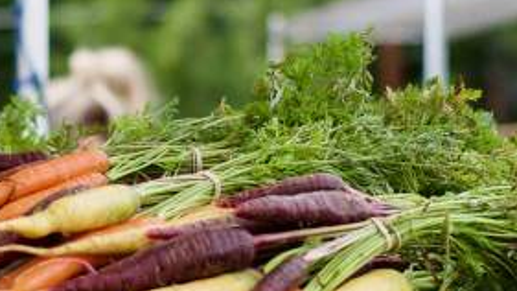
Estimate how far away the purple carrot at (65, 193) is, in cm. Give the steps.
Endpoints: (29, 211), (90, 182)
True size: about 7.6 cm
Apparent size = sqrt((90 - 29)^2 + (211 - 182)^2) = 68 px
Focal length: about 1790 px
Depth = focal length * true size / apparent size = 1790 * 7.6 / 68 = 200.1 cm
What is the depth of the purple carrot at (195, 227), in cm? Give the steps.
Endpoints: (147, 237), (232, 214)
True size: about 9.2 cm
Apparent size = sqrt((232 - 147)^2 + (237 - 214)^2) = 88 px
Depth = focal length * true size / apparent size = 1790 * 9.2 / 88 = 187.1 cm
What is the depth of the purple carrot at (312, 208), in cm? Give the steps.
Endpoints: (234, 217), (385, 205)
True size: about 16.4 cm
Apparent size = sqrt((385 - 234)^2 + (217 - 205)^2) = 151 px
Depth = focal length * true size / apparent size = 1790 * 16.4 / 151 = 194.4 cm
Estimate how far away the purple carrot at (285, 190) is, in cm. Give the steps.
Endpoints: (222, 201), (346, 182)
True size: about 13.8 cm
Apparent size = sqrt((346 - 222)^2 + (201 - 182)^2) = 125 px
Depth = focal length * true size / apparent size = 1790 * 13.8 / 125 = 197.6 cm
